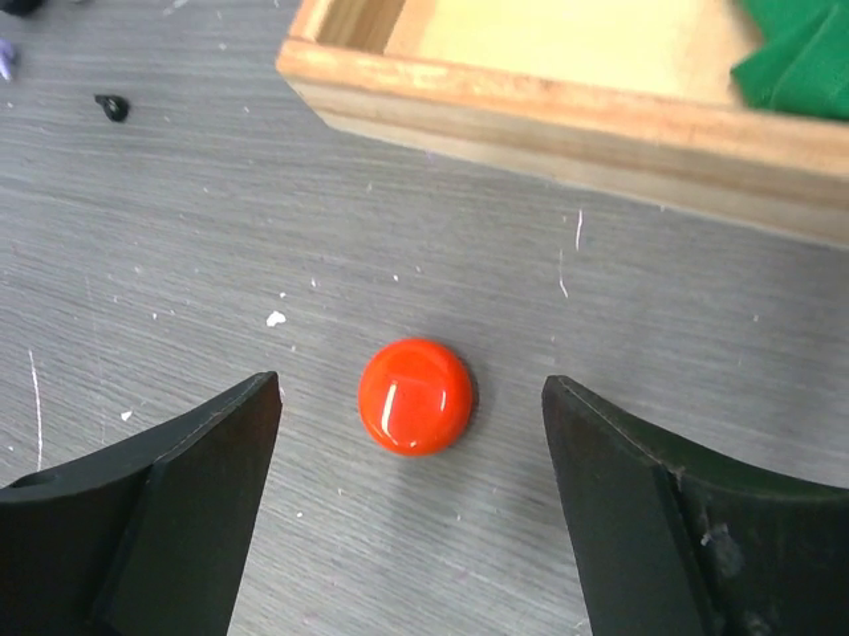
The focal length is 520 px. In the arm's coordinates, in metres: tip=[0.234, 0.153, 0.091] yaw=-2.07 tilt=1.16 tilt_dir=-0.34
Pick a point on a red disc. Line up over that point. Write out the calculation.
Red disc: pixel (414, 384)
Where the gripper would land: (468, 407)
Gap right in the image ≈ -0.020 m
Gap up in the image ≈ 0.010 m
Image right, in the arm's axes = (cos(yaw), sin(yaw)) = (cos(-2.07), sin(-2.07)) = (-0.479, -0.878)
Image up, in the arm's axes = (-sin(yaw), cos(yaw)) = (0.878, -0.479)
Move = gap right × image right + gap up × image up = -0.020 × (-0.479, -0.878) + 0.010 × (0.878, -0.479) = (0.018, 0.013) m
New position = tip + move = (0.234, 0.153) + (0.018, 0.013) = (0.252, 0.166) m
Distance to move = √(0.018² + 0.013²) = 0.022 m
Already lined up (within 0.02 m)? 0.022 ≥ 0.02, so no
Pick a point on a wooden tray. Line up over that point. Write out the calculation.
Wooden tray: pixel (608, 96)
Where the gripper would land: (468, 407)
Gap right in the image ≈ 0.063 m
Gap up in the image ≈ 0.099 m
Image right, in the arm's axes = (cos(yaw), sin(yaw)) = (cos(-2.07), sin(-2.07)) = (-0.479, -0.878)
Image up, in the arm's axes = (-sin(yaw), cos(yaw)) = (0.878, -0.479)
Move = gap right × image right + gap up × image up = 0.063 × (-0.479, -0.878) + 0.099 × (0.878, -0.479) = (0.057, -0.103) m
New position = tip + move = (0.234, 0.153) + (0.057, -0.103) = (0.291, 0.050) m
Distance to move = √(0.057² + (-0.103)²) = 0.118 m
Already lined up (within 0.02 m)? 0.118 ≥ 0.02, so no
